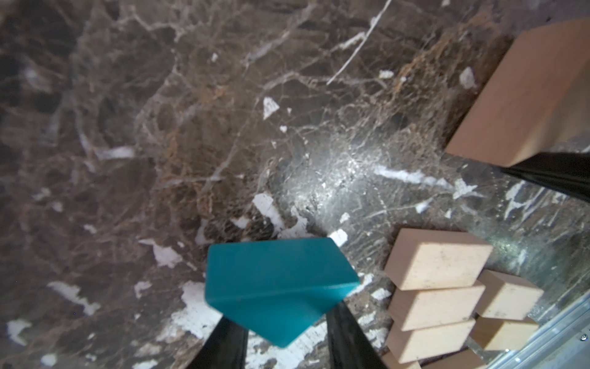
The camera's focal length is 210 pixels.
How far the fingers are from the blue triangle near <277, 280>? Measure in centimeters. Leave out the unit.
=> 3.0
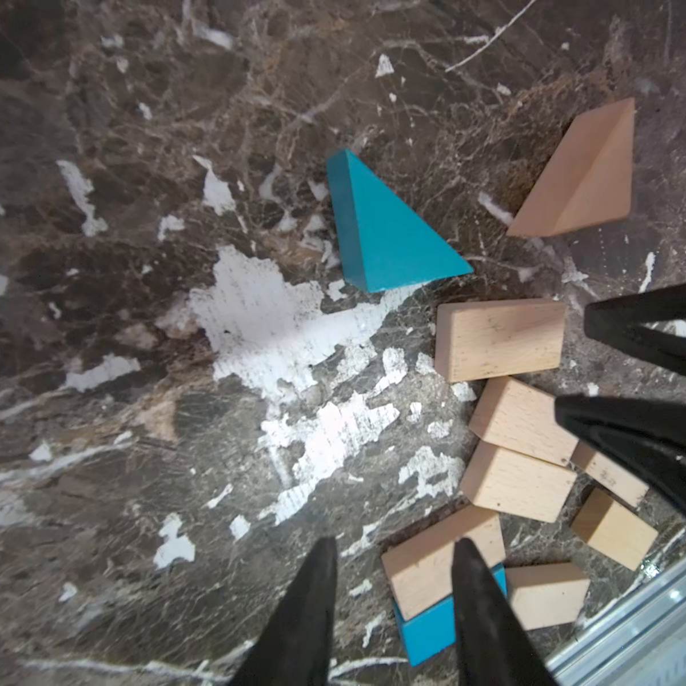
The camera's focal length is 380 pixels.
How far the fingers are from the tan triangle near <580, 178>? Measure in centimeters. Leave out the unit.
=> 13.9
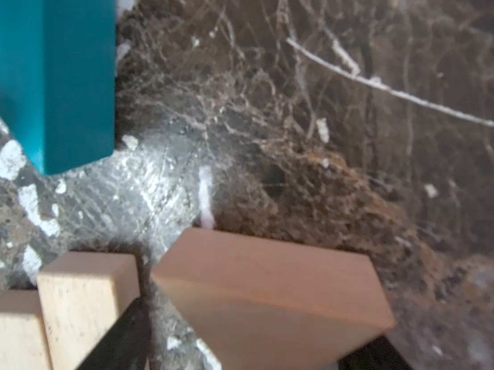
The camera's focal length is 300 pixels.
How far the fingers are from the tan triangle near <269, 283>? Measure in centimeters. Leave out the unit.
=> 2.9
